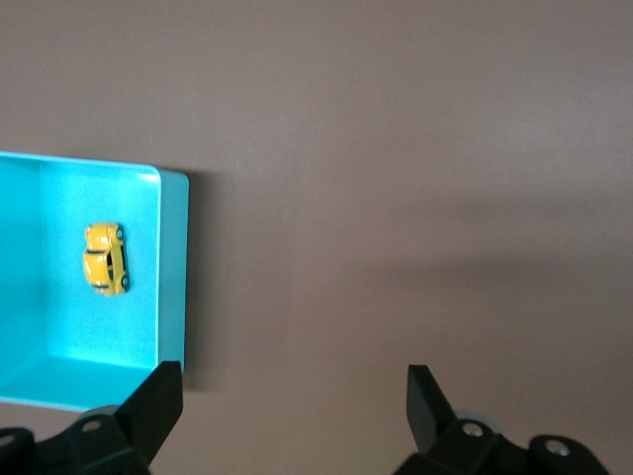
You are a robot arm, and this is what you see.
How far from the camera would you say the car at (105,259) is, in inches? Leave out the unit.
20.5
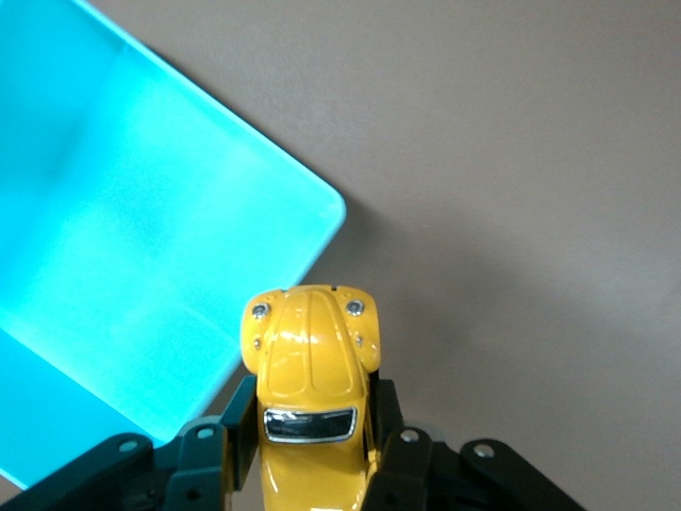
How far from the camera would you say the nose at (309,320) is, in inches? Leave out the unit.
5.3
